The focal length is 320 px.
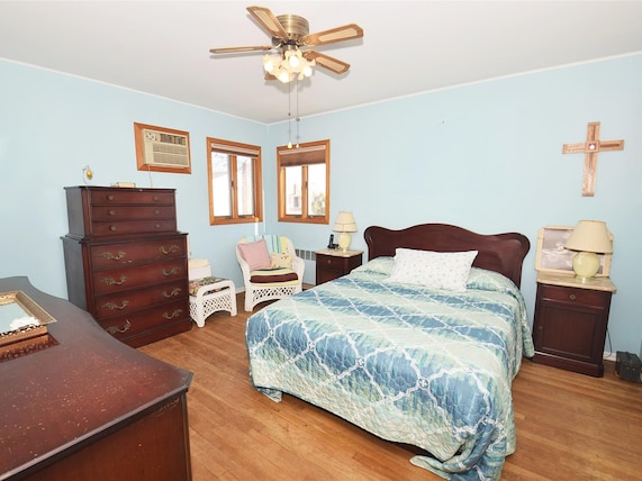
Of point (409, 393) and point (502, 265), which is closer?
point (409, 393)

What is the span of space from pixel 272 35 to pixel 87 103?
240 centimetres

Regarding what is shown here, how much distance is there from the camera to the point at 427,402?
166 cm

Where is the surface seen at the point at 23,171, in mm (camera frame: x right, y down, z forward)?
(-2641, -613, 2667)

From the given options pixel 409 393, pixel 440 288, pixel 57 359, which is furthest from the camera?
pixel 440 288

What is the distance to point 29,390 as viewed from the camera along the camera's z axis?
0.86 meters

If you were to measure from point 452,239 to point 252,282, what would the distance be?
2.36 meters

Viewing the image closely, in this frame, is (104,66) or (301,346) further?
(104,66)

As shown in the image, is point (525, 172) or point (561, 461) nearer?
point (561, 461)

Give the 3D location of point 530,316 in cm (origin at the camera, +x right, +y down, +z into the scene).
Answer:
(206, 75, 324)

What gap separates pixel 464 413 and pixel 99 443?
151cm

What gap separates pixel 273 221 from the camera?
198 inches

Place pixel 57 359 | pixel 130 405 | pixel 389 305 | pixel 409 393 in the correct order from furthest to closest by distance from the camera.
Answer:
pixel 389 305 > pixel 409 393 > pixel 57 359 > pixel 130 405

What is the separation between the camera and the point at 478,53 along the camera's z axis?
2.64 metres

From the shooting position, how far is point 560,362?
9.09 feet

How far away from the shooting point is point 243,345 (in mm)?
3094

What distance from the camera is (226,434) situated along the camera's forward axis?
194 cm

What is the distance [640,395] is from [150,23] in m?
4.36

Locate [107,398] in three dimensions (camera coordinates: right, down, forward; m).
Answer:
(-0.59, 0.43, 0.84)

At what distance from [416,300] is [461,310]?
0.34 metres

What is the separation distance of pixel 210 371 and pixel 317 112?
3.45 metres

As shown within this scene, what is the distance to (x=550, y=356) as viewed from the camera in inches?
111

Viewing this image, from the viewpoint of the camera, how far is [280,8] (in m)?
1.99
